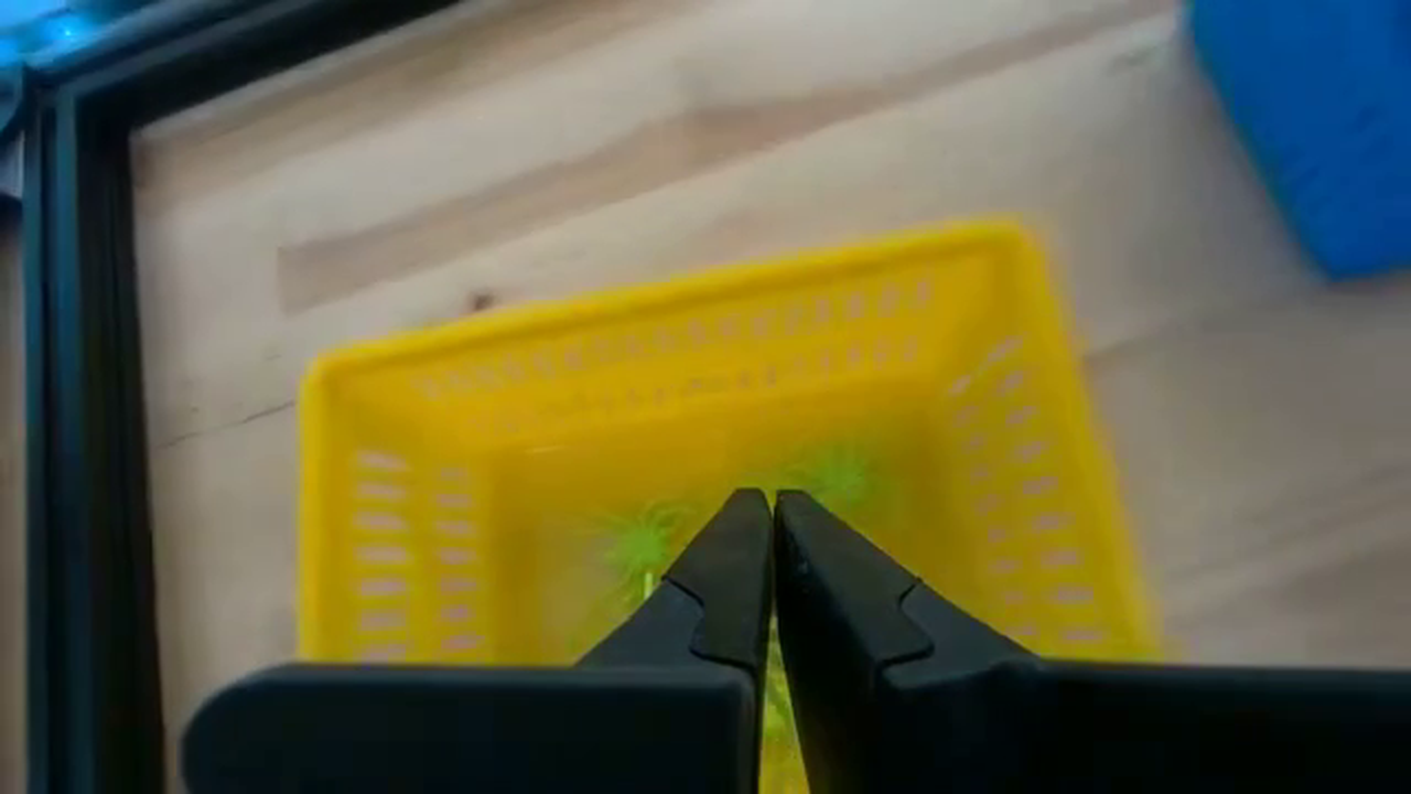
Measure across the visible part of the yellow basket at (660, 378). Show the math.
Real size ≈ 15.5 cm
Opposite edges: (300, 445), (1100, 439)
Apparent size = √((1100 - 300)² + (445 - 439)²) = 800 px
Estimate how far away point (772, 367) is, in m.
0.173
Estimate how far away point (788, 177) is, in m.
0.208
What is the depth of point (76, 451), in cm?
20.7
